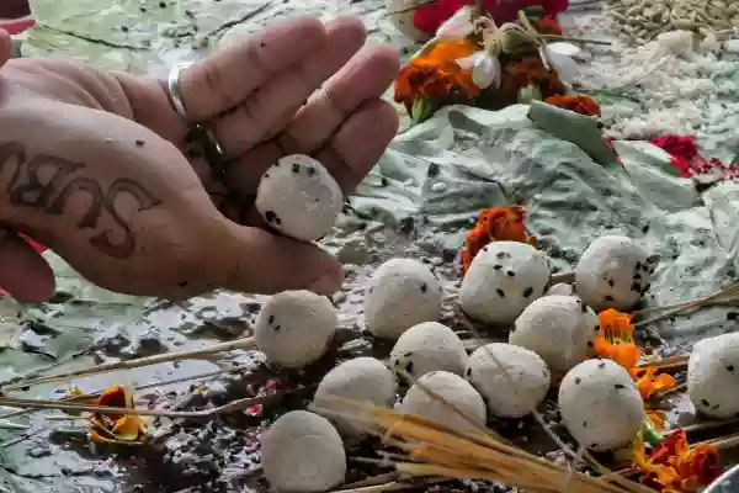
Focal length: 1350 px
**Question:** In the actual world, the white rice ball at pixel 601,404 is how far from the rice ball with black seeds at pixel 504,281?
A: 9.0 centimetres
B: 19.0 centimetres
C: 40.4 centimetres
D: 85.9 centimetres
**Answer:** A

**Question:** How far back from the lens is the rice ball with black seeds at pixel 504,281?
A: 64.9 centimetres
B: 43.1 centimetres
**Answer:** A

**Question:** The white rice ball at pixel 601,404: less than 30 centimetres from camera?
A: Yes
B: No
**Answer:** B

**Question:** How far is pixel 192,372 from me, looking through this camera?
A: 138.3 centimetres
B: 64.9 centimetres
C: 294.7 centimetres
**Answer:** B

